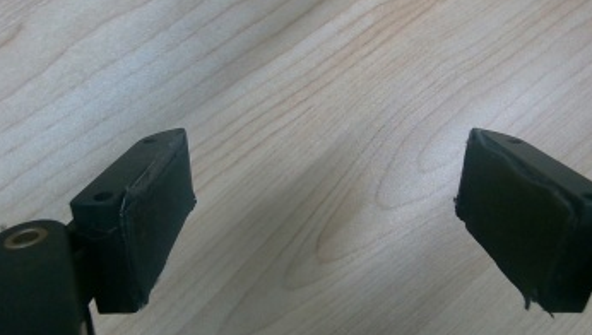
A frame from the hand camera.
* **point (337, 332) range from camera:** 13.5 centimetres
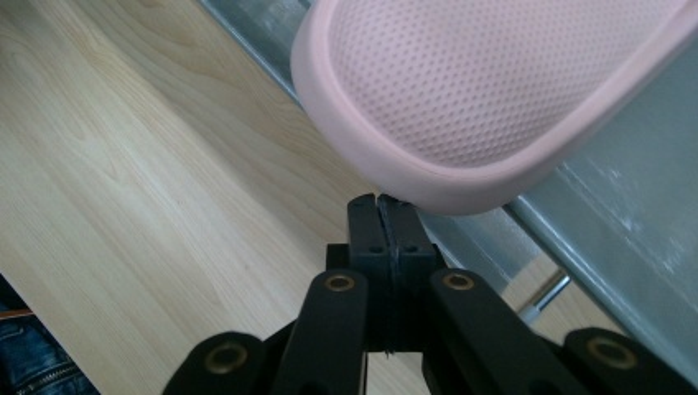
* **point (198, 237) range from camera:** 30.8 centimetres
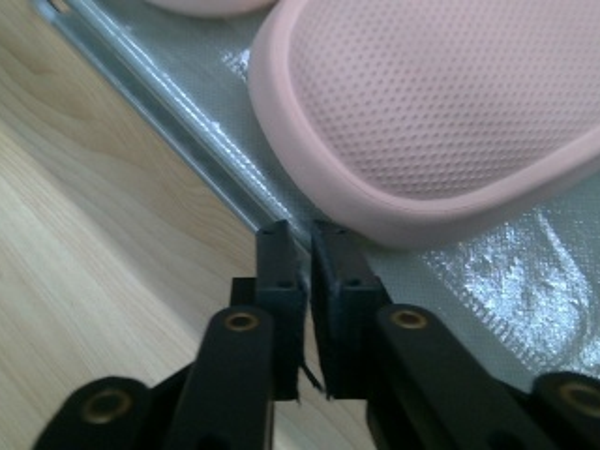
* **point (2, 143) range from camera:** 29.9 centimetres
